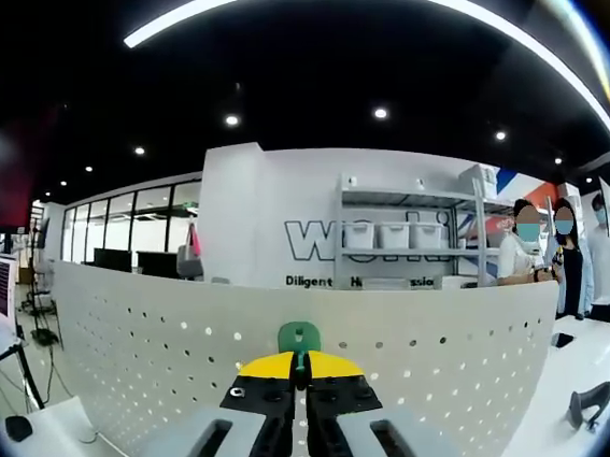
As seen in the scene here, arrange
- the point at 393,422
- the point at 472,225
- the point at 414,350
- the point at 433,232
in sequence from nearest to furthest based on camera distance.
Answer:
1. the point at 393,422
2. the point at 414,350
3. the point at 433,232
4. the point at 472,225

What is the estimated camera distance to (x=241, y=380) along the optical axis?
69 mm

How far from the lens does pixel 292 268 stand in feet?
8.38

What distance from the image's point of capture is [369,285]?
6.690 feet

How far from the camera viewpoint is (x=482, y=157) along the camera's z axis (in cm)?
246.8

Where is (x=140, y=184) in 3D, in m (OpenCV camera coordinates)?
(-3.237, -0.949, 3.593)

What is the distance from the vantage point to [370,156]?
267.1 centimetres

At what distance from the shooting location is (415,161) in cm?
259.9

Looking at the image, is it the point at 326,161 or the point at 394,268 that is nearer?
the point at 394,268

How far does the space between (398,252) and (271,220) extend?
146.6 centimetres

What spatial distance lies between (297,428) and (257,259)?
2.53 metres

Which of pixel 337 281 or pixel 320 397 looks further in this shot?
pixel 337 281

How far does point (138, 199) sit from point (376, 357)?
482.9cm

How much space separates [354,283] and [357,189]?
1.06 metres

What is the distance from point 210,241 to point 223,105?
174.7cm

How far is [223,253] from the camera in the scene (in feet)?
8.02

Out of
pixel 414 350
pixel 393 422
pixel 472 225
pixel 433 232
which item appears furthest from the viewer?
pixel 472 225

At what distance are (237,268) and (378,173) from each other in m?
1.99

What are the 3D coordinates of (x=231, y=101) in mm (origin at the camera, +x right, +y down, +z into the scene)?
(-900, -1617, 2441)

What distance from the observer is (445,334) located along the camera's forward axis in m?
0.13

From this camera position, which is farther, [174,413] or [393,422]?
[174,413]

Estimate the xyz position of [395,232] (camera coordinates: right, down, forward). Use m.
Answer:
(0.823, 0.030, 1.964)

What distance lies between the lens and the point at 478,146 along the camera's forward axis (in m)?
2.43
